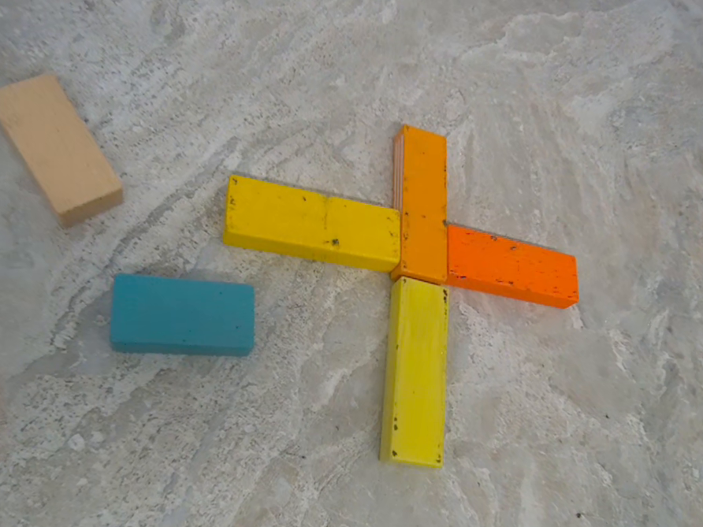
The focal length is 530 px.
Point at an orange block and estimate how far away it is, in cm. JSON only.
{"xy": [496, 265], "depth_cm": 29.9}
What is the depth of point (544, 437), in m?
0.297
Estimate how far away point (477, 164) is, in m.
0.331
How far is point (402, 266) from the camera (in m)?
0.276
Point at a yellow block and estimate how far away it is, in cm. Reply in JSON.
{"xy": [280, 219], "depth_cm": 25.6}
